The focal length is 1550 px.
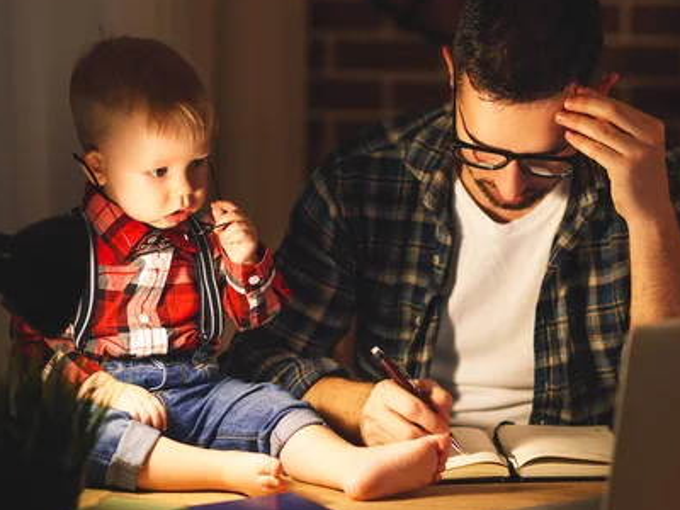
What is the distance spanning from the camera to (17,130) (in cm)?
182

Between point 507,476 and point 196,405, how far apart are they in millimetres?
338

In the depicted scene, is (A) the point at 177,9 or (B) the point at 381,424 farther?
(A) the point at 177,9

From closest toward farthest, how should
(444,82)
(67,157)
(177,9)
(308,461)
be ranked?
1. (308,461)
2. (67,157)
3. (177,9)
4. (444,82)

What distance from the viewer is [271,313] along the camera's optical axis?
172 centimetres

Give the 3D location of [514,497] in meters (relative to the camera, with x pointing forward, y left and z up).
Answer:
(1.52, -0.17, -0.24)

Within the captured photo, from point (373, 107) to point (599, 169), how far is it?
1273 millimetres

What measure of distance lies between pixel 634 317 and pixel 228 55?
3.71 ft

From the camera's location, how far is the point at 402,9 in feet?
10.6

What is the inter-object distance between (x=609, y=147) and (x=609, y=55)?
141cm

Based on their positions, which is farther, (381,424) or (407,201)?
(407,201)

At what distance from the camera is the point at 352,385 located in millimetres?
1830

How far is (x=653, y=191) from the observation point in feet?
6.05

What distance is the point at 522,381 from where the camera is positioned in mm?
2044

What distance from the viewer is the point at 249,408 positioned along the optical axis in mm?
1635

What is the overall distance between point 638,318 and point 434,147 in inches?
14.3

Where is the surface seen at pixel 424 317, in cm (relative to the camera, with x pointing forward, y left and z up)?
(203, -11, -8)

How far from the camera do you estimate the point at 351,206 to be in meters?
2.07

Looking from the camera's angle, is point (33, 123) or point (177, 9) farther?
point (177, 9)

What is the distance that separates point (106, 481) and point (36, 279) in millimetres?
256

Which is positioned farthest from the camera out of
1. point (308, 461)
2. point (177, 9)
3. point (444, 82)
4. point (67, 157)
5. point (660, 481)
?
point (444, 82)

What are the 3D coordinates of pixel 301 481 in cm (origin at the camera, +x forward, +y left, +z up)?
(157, 4, -23)

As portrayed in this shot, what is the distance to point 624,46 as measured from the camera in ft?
10.4
